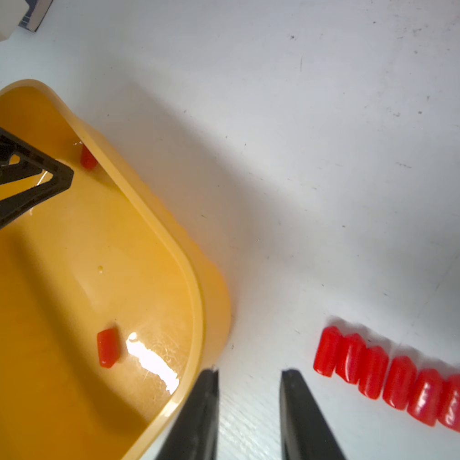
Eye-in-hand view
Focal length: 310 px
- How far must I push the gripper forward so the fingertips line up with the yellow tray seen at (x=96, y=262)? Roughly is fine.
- Roughly 0.14 metres.
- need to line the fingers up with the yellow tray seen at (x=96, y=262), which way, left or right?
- Left for the yellow tray seen at (x=96, y=262).
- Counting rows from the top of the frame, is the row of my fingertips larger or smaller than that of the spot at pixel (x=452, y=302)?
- The row number is larger for the fingertips.
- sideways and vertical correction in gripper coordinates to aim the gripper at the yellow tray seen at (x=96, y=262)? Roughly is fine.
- It's 0.12 metres left and 0.05 metres down in the gripper's frame.
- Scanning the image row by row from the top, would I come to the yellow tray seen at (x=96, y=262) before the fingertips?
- Yes.
